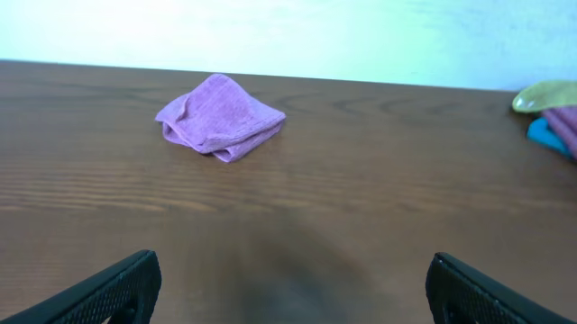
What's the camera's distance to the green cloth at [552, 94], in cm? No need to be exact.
The green cloth at [552, 94] sits about 59cm away.

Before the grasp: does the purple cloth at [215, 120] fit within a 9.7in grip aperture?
Yes

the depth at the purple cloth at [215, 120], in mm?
Roughly 434mm.

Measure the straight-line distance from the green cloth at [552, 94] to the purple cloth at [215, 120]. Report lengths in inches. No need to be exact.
Around 26in.

